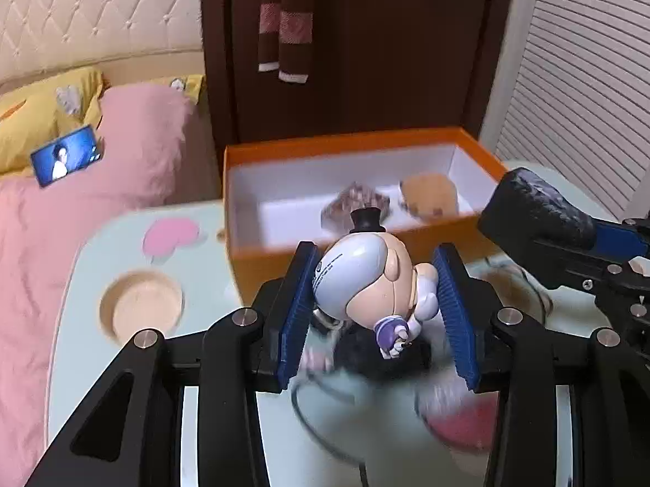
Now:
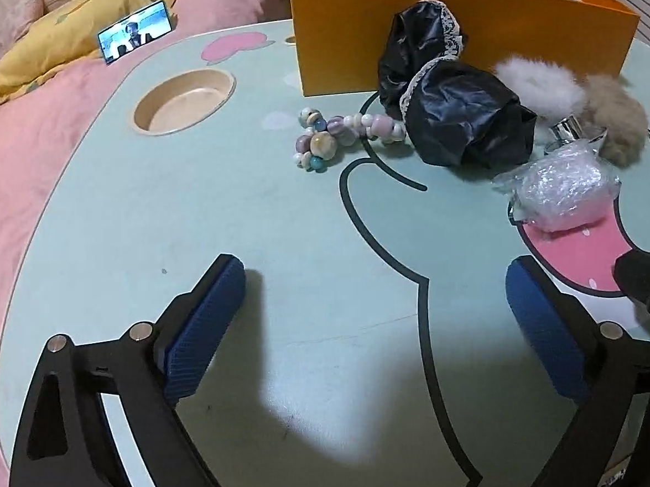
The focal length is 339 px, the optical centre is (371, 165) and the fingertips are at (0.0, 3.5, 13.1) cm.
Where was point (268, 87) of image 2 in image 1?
[213, 300]
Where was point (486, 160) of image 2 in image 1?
[396, 374]
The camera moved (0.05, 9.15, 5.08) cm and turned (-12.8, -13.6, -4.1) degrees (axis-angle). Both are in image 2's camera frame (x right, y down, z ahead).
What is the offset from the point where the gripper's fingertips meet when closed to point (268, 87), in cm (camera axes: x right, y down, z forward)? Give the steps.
In image 1: (213, 300)
Lens distortion: too large to triangulate
Depth by eye ≈ 20.7 cm
Right of the camera ≈ -6.6 cm
Down from the camera ≈ -5.1 cm
Offset = (right, down, depth) − fingertips = (-6.6, -5.1, 20.7) − (0.0, 3.5, 13.1) = (-6.6, -8.6, 7.6) cm
Is that point where the fingertips would close? no
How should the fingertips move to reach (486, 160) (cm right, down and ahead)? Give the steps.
In image 1: (396, 374)
Lens distortion: too large to triangulate
Depth by eye ≈ 13.7 cm
Right of the camera ≈ 4.8 cm
Down from the camera ≈ -0.2 cm
Offset = (right, down, depth) − fingertips = (4.8, -0.2, 13.7) − (0.0, 3.5, 13.1) = (4.8, -3.7, 0.6) cm
Is that point where the fingertips would close? no
